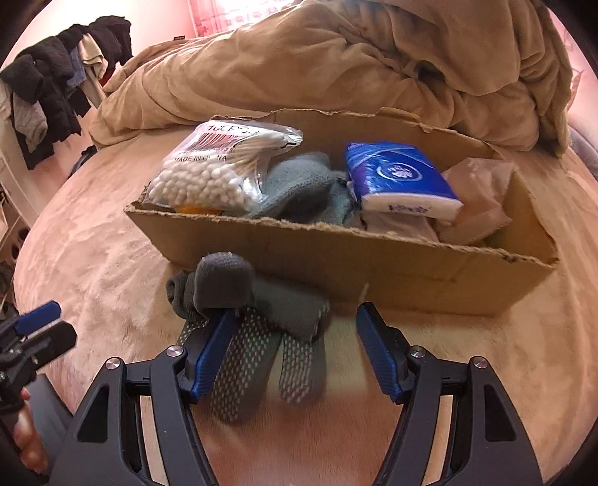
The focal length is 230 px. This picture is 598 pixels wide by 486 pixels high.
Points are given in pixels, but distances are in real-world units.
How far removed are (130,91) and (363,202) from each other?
2.017ft

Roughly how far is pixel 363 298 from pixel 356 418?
0.227ft

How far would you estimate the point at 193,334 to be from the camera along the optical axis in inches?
3.39

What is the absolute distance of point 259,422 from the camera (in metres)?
0.098

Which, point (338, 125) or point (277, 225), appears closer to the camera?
point (277, 225)

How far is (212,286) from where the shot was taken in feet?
0.298

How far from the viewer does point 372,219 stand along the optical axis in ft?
0.362

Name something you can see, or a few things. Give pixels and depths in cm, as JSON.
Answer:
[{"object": "cardboard box", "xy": [336, 261], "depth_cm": 9.8}, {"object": "pale plastic bag", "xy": [477, 202], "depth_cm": 9.6}, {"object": "blue tissue pack", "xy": [395, 175], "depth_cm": 10.4}, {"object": "plush bedcover", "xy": [467, 328], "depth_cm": 11.1}, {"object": "grey-blue cloth", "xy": [302, 187], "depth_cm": 11.3}]

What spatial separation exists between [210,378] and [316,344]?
0.060 m

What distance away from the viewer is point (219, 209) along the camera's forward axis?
120mm

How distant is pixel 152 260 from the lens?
0.169 metres

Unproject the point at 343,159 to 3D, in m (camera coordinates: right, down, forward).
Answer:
(0.041, -0.073, 0.183)

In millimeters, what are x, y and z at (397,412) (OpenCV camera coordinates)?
(55, 91, 92)

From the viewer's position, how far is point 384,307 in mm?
129

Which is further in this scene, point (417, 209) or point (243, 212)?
point (243, 212)

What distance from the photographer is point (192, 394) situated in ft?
0.197

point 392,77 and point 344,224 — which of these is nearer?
point 344,224

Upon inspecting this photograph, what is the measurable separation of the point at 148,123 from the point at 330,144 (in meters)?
0.463
